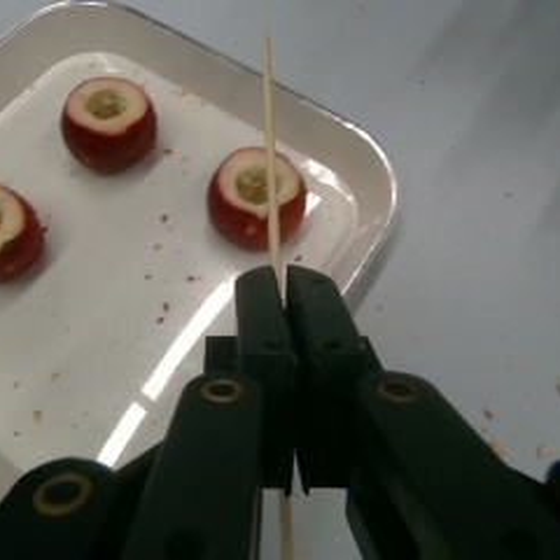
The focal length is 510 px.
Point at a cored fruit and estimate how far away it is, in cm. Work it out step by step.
Location: (110, 115)
Opposite edges: (108, 78), (108, 173)
Size in pixels = 173 - 78 = 95 px
Real size ≈ 3.2 cm
Distance from the camera = focal length · real size / size in pixels = 510 · 3.2 / 95 = 17.2 cm
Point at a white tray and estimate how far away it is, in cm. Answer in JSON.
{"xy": [26, 372], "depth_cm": 14.8}
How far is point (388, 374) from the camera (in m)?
0.072
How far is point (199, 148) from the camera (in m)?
0.180
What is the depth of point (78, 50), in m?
0.197
